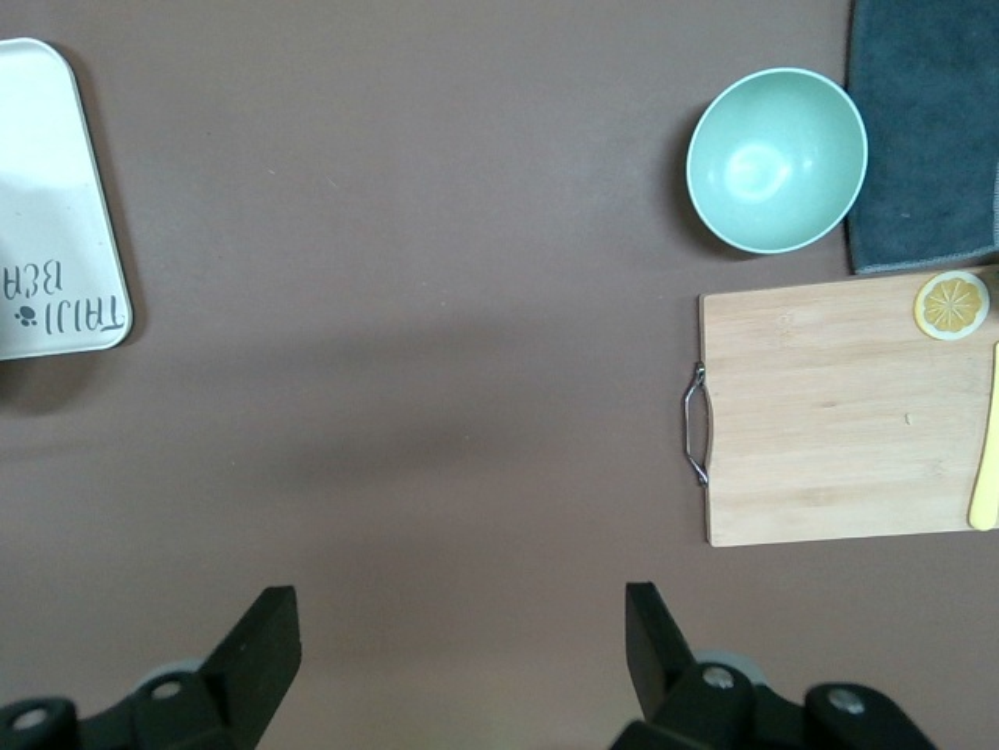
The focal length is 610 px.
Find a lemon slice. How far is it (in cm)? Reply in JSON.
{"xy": [952, 300], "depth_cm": 50.1}
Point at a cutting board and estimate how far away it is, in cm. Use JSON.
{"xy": [848, 414], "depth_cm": 52.9}
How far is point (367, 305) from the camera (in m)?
0.55
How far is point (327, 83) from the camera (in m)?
0.51
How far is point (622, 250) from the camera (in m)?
0.52
